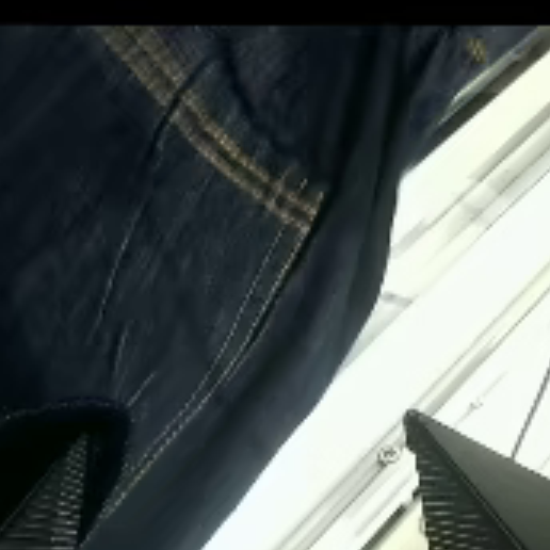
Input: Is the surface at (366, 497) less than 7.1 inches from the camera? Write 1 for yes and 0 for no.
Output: 0
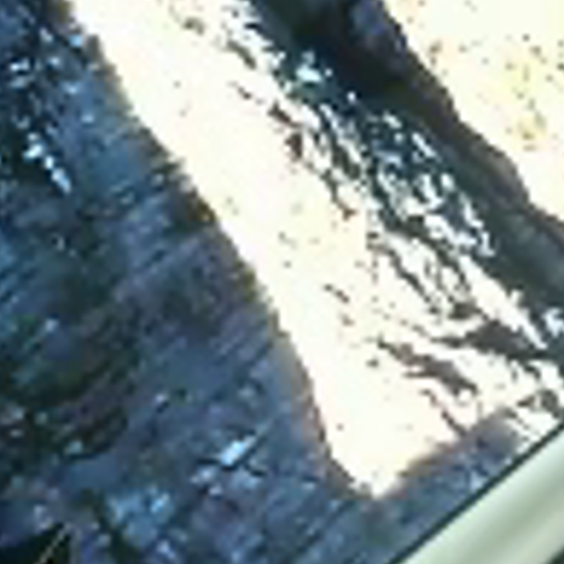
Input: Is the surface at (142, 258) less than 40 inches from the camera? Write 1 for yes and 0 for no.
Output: 1
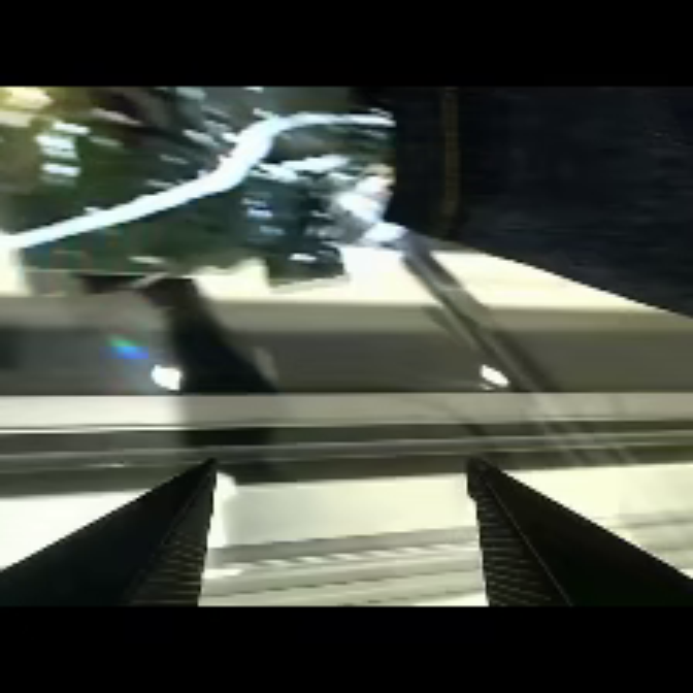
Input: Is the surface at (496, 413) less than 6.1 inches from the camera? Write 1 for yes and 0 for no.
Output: 0
